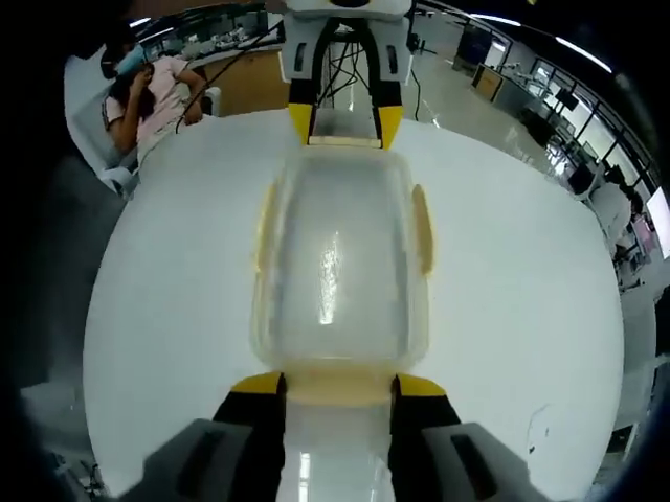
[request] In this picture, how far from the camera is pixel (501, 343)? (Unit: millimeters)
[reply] 167 millimeters
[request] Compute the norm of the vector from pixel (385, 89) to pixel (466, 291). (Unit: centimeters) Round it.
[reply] 19 centimeters
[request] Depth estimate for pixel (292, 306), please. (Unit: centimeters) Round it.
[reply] 17 centimeters
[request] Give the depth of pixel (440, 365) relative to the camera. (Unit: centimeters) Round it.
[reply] 16 centimeters
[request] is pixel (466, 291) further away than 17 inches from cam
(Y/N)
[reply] N
